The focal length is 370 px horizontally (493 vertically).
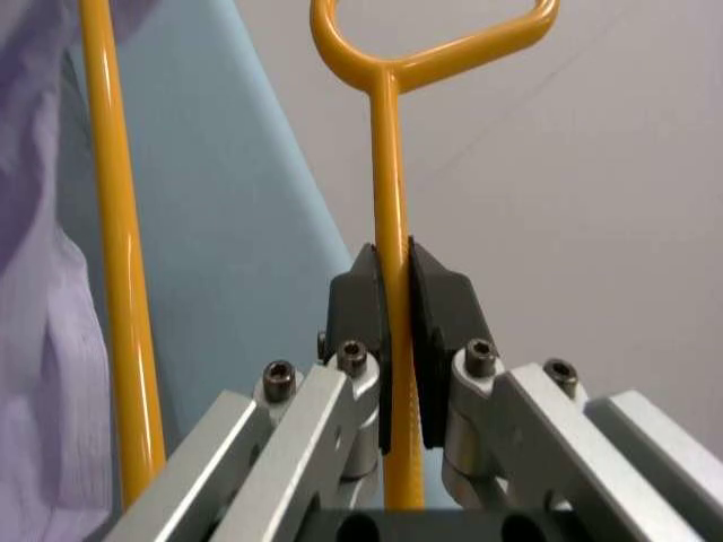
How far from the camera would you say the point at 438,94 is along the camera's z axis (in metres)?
0.809

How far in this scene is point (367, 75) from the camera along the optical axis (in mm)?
151

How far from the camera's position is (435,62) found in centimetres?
15.4

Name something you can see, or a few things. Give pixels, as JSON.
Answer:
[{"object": "orange hanger", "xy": [390, 169]}]
